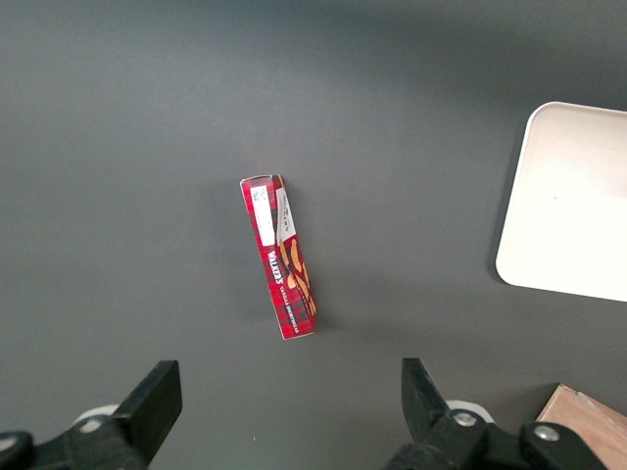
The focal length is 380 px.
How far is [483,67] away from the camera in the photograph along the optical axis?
20.78 inches

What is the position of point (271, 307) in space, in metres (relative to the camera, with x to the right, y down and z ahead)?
(-0.069, 0.106, 0.594)

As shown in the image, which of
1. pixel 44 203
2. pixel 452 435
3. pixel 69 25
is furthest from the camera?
pixel 44 203

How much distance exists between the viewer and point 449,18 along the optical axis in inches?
20.44

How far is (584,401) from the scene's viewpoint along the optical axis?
0.574 m

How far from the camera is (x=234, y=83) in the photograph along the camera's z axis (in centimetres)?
54.1

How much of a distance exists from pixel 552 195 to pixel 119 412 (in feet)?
1.985

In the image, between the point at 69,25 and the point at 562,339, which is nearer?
the point at 69,25

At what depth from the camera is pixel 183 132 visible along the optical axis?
0.555 m

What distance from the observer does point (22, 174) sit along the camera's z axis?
570 millimetres

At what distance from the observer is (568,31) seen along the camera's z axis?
1.697 feet

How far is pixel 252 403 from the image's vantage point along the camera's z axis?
2.034ft

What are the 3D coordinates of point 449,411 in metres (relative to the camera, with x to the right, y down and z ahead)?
(0.038, 0.049, 0.108)

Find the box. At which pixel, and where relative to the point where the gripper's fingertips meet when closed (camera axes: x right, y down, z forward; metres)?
(281,256), offset (-0.033, -0.032, 0.336)

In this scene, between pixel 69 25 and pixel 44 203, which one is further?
pixel 44 203

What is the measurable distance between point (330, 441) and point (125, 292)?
41.1 centimetres

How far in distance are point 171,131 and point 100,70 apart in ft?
0.432

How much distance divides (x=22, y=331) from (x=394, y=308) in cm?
59.9
